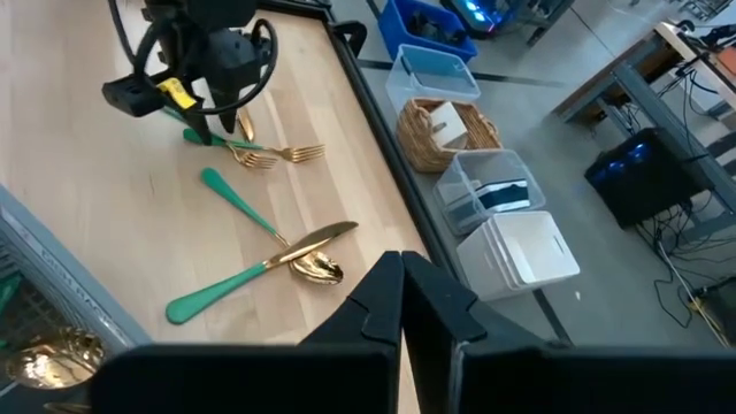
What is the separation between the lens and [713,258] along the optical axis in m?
2.720

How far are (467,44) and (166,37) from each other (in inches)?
97.60

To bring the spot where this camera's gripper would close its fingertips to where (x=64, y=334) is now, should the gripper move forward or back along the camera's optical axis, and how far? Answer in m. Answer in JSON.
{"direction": "forward", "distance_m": 0.104}

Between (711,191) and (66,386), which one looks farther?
(711,191)

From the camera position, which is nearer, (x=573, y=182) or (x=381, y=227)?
(x=381, y=227)

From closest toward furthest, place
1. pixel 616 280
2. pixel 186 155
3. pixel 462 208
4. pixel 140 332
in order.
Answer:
1. pixel 140 332
2. pixel 186 155
3. pixel 462 208
4. pixel 616 280

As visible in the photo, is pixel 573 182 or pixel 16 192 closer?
pixel 16 192

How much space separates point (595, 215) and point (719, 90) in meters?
0.959

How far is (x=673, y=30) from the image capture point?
7.542 ft

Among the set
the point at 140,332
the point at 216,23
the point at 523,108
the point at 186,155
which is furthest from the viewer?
the point at 523,108

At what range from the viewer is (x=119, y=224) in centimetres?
36.3

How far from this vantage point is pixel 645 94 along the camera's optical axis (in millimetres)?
2405

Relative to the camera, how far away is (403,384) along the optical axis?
39.9cm

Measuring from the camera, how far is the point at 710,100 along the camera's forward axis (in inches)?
95.22

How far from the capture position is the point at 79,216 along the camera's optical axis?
13.86 inches

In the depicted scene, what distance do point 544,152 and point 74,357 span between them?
2.746m

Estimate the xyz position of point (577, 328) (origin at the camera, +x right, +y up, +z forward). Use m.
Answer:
(1.015, -0.591, 1.782)

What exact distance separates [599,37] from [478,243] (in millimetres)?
3963

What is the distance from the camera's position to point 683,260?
2.553 metres

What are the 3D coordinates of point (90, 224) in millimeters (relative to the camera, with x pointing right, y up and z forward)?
(-262, -19, 352)

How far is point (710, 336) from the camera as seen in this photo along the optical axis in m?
2.223

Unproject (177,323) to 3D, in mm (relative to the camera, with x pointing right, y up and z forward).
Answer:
(-172, -108, 339)

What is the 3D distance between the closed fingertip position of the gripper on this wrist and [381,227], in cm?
39.2

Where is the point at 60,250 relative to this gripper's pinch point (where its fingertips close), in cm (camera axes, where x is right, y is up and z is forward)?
(-13.7, 0.0, 4.5)

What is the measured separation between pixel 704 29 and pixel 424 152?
88.45 inches

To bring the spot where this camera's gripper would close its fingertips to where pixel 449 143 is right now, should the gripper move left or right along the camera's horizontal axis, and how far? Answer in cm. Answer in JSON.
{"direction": "right", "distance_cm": 38.4}

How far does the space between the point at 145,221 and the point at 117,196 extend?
0.039 meters
